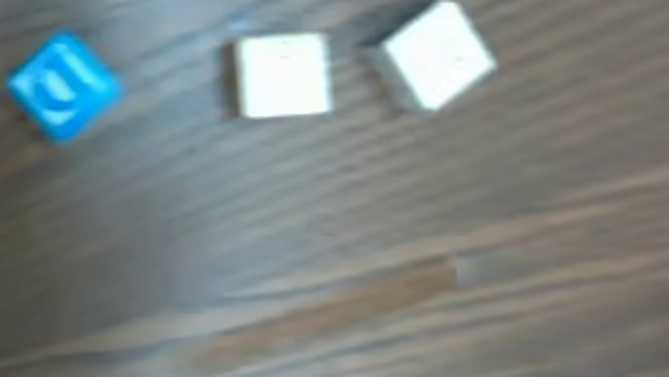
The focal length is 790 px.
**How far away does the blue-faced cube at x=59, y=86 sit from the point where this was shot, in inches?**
I'd say 10.6 inches.

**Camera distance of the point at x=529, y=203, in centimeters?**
Roughly 35.9 centimeters.

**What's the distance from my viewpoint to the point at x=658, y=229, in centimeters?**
It's roughly 37.8 centimeters from the lens.

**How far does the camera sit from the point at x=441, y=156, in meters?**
About 0.345 meters from the camera.

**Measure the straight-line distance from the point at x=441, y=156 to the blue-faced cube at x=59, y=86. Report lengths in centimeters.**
Roughly 16.1 centimeters.

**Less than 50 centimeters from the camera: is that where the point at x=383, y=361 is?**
yes

